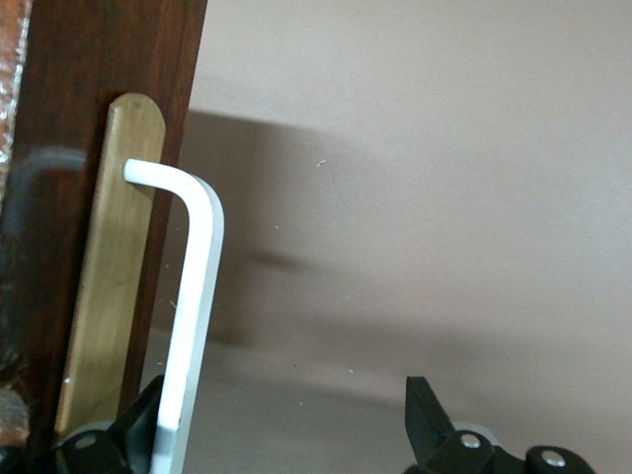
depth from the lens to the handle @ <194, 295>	116 millimetres
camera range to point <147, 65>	128 millimetres
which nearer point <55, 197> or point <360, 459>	point <55, 197>
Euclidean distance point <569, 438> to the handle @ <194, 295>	289 millimetres
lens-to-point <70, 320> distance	116 millimetres
